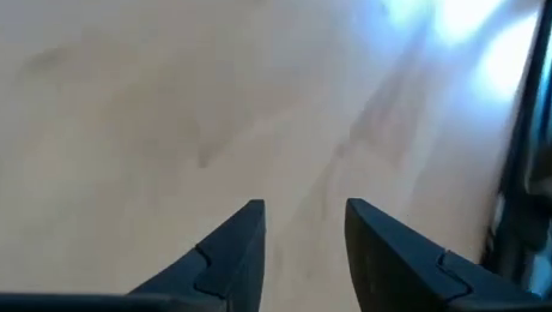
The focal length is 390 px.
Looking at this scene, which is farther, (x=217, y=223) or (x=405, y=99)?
(x=405, y=99)

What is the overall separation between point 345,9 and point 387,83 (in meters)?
0.07

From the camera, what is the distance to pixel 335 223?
0.607 feet

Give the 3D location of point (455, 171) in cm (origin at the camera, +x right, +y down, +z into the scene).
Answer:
(10.6, 0.9, 23.5)

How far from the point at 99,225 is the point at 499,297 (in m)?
0.13

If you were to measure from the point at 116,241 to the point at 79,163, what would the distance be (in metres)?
0.04

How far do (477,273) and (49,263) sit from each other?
13.2 cm

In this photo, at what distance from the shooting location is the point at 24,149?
0.15 metres

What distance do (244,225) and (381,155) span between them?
5.89 inches

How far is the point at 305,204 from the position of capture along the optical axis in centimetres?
18.4

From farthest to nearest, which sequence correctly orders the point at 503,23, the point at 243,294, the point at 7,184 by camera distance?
the point at 503,23 > the point at 7,184 > the point at 243,294

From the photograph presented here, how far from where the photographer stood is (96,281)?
13.5 cm

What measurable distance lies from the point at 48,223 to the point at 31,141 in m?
0.04

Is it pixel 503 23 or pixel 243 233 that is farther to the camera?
pixel 503 23

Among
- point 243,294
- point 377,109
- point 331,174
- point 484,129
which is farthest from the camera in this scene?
point 484,129

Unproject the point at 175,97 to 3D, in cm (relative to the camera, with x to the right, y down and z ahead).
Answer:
(-5.0, -2.9, 18.8)

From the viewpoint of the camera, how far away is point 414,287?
2.62 inches

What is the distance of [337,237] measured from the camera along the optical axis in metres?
0.18

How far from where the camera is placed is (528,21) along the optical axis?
387 millimetres

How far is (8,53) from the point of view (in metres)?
0.17

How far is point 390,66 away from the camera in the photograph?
0.873 ft

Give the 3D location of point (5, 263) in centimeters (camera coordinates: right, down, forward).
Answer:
(-9.2, 3.7, 12.8)

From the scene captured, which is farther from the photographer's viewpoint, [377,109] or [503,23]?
[503,23]
